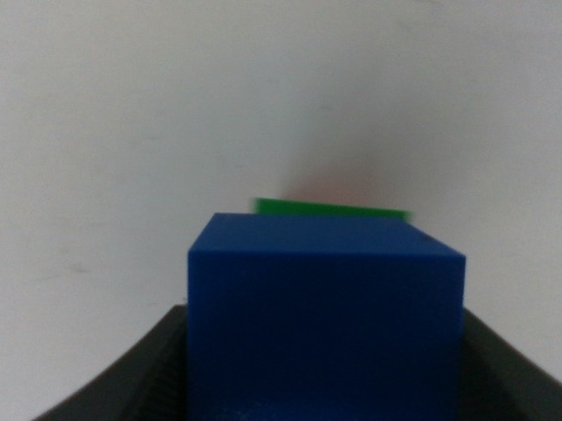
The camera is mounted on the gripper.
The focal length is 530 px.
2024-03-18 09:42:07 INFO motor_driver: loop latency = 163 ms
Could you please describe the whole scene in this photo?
A dark blue, block-shaped object fills the lower middle of the view, with dark gripper parts on either side of it. A strip of green shows just behind its top edge, and there is a faint reddish tint on the surface beyond. The background is a plain, pale grey surface with a few faint marks.
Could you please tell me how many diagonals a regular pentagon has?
A regular pentagon has five diagonals.
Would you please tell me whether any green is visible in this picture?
Yes, some green is visible.
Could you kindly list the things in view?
Blue block, green object, dark gripper parts, pale surface
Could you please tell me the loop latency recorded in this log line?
163 ms
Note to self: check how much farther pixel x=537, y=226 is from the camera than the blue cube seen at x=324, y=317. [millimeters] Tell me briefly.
The range offset of pixel x=537, y=226 beyond the blue cube seen at x=324, y=317 is 158 mm.
